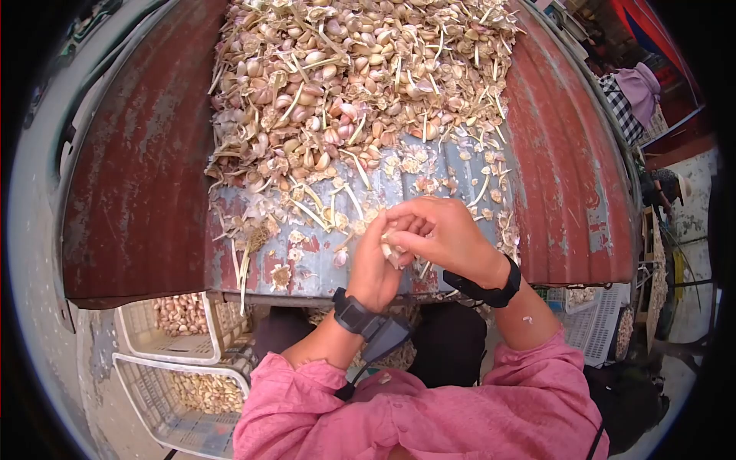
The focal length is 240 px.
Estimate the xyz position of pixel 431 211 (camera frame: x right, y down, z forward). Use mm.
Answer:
(63, -18, 229)

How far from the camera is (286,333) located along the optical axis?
31.6cm

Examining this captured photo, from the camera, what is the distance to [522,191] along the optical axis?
0.403m

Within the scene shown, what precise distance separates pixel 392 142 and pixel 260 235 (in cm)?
27.5

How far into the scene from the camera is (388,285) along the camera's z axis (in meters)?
0.278

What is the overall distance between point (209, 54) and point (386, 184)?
1.264 ft

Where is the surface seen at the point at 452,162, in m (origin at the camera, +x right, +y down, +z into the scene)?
(0.168, -0.133, 0.435)

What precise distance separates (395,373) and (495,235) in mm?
341

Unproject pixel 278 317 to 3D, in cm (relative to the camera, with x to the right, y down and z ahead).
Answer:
(-14.2, 13.9, 33.9)

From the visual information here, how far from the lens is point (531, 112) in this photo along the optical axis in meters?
0.348

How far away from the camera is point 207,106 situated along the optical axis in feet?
0.912

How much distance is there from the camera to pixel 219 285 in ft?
1.026

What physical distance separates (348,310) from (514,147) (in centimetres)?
46.2

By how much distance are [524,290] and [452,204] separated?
14.3 centimetres

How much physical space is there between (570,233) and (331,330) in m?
0.395

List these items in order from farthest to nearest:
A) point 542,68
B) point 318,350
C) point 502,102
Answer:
point 502,102 > point 542,68 > point 318,350

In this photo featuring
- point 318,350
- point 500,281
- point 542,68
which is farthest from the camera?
point 542,68

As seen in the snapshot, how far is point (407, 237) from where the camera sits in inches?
9.75

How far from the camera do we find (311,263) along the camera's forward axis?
344 millimetres

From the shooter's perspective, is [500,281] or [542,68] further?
[542,68]

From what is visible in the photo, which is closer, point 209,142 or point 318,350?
point 318,350

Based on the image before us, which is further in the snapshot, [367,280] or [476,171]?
[476,171]

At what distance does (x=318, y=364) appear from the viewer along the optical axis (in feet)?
0.795
